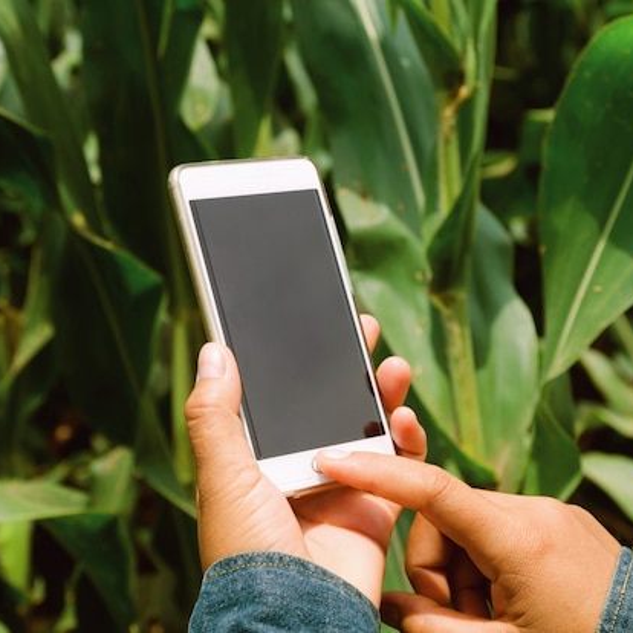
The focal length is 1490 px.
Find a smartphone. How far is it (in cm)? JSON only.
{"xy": [280, 311], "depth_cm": 64.3}
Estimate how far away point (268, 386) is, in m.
0.629
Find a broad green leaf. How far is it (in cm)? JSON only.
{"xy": [627, 172], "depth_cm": 75.7}
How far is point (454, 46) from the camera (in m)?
0.700
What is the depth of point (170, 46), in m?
0.790
